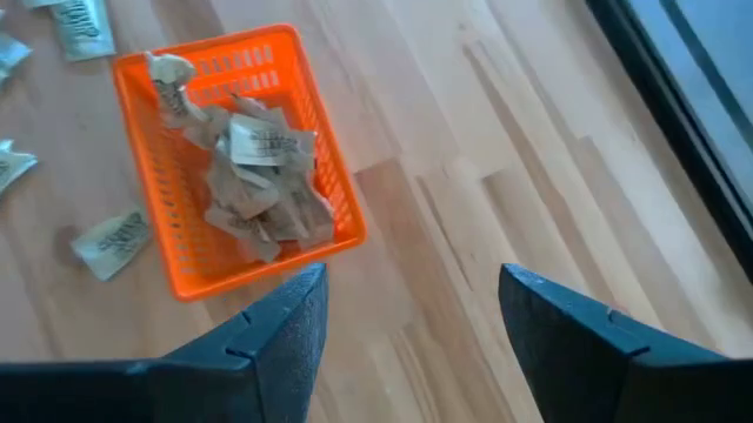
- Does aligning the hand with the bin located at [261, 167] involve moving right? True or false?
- False
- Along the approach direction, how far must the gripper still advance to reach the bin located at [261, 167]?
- 6.1 inches
